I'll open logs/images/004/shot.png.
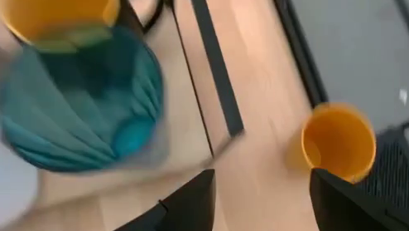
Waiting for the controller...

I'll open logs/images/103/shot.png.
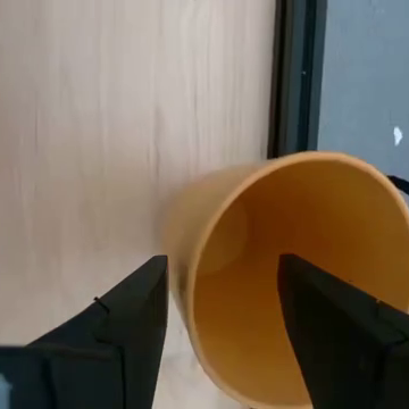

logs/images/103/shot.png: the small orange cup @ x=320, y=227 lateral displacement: 4.5 cm to the right
